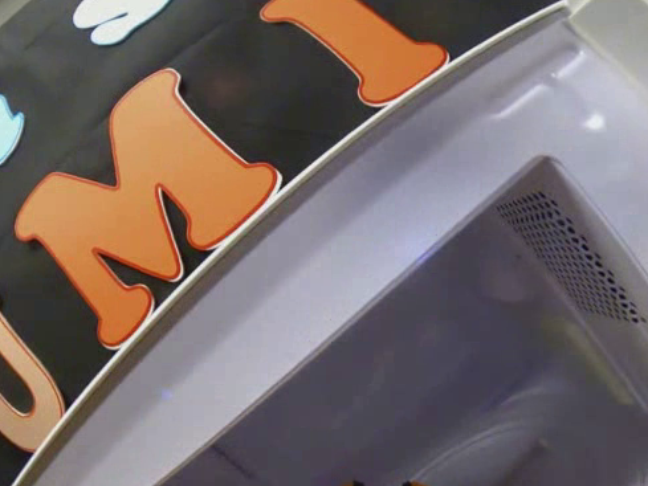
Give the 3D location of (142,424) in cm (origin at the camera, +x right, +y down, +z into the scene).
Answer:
(-5.1, 5.3, 9.8)

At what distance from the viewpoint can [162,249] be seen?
0.575 meters

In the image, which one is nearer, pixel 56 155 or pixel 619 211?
pixel 619 211

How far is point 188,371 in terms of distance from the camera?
0.319 feet

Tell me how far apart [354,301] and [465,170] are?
0.136 feet

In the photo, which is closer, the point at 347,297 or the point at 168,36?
the point at 347,297

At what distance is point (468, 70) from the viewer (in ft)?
0.296

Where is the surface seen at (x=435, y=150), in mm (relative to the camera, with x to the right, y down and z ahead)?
(24, -24, 91)

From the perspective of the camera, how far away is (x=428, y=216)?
0.091m

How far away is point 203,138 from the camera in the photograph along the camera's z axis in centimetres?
58.7

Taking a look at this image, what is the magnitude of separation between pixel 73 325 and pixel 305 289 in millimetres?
629

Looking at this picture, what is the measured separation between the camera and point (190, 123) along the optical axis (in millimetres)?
592

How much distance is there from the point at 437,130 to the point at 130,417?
11.4 cm

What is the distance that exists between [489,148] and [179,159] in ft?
1.861

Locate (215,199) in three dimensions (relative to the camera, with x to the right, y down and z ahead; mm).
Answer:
(-151, -71, 576)

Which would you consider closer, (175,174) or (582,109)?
(582,109)

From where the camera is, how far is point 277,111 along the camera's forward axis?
1.917ft

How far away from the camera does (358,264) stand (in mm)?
93

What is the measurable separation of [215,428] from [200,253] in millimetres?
498

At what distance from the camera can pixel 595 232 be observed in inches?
3.59

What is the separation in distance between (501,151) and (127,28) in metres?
0.800
